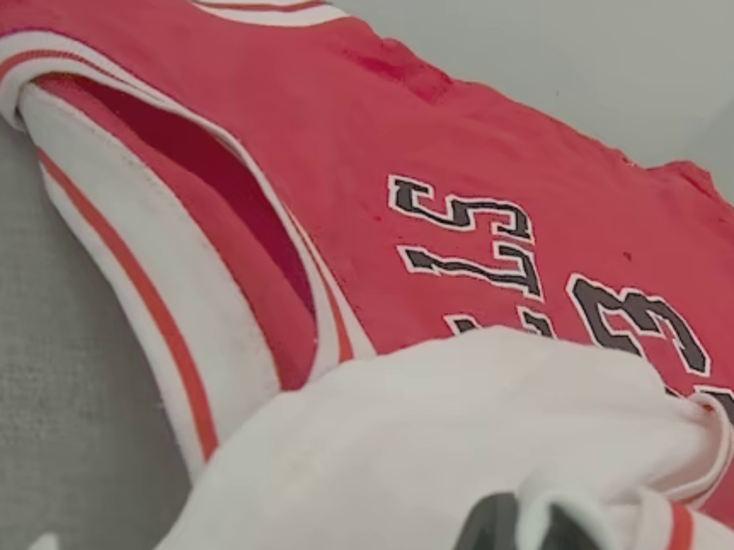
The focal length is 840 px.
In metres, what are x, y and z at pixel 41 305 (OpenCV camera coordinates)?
(-0.074, 0.008, 0.213)

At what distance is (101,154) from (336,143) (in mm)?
103

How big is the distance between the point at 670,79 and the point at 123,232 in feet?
1.803

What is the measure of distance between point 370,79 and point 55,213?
0.179m

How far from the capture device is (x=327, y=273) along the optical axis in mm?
239

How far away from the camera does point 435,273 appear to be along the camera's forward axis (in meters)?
0.298

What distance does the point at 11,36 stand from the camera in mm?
259

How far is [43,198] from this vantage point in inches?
9.35

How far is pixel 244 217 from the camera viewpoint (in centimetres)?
25.1

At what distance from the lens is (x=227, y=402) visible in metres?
0.196

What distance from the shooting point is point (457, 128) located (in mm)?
395

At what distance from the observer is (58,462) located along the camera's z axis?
0.608 ft

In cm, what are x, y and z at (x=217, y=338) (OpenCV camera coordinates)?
(-3.4, 1.5, 20.7)

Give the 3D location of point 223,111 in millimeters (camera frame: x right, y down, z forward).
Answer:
(-45, -52, 295)

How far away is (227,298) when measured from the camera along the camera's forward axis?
21.5cm

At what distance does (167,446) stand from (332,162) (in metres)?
0.144
